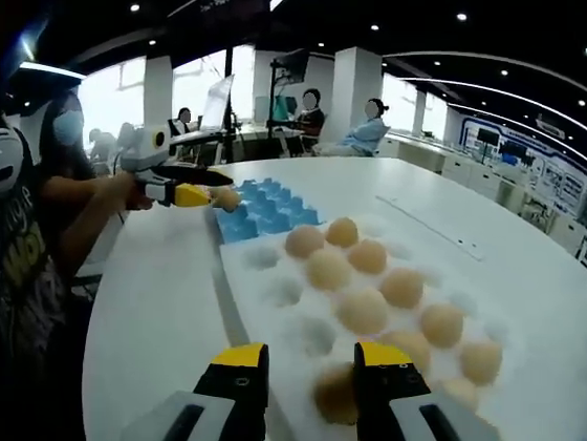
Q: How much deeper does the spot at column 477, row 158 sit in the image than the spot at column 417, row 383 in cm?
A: 405.6
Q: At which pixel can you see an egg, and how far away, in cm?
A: column 335, row 393, 9.6 centimeters
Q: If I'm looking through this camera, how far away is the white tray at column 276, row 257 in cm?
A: 23.1
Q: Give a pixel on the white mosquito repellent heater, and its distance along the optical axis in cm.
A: Not in view.
